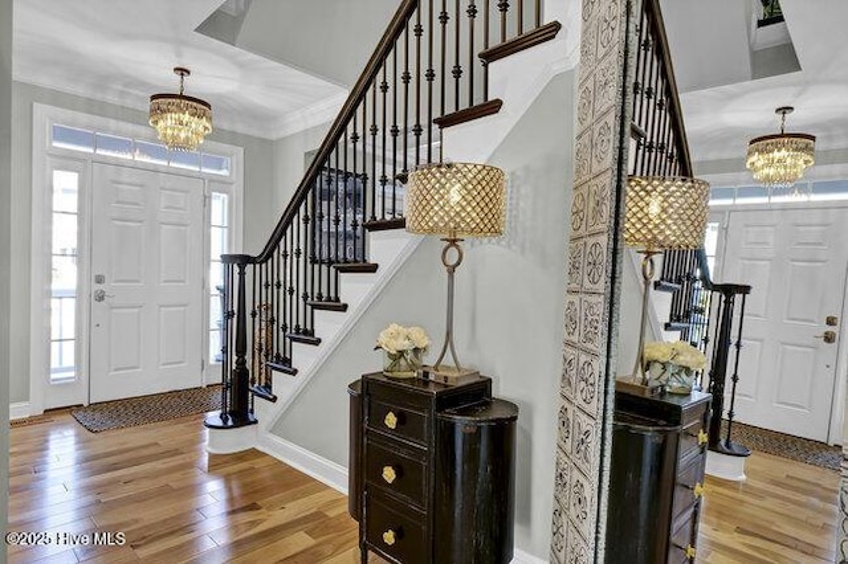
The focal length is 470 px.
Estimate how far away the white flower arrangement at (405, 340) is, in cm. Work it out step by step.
Endpoints: (378, 336), (429, 343)
Actual span ≈ 20.1 cm
Apparent span = √((429 − 378)² + (343 − 336)²) = 51 px
Distance from the camera = focal length × actual span ÷ apparent span = 470 × 20.1 ÷ 51 = 185.2 cm
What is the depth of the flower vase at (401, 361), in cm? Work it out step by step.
Endpoints: (384, 363), (422, 363)
Actual span ≈ 14.7 cm
Apparent span = 422 − 384 = 38 px
Distance from the camera = focal length × actual span ÷ apparent span = 470 × 14.7 ÷ 38 = 181.8 cm
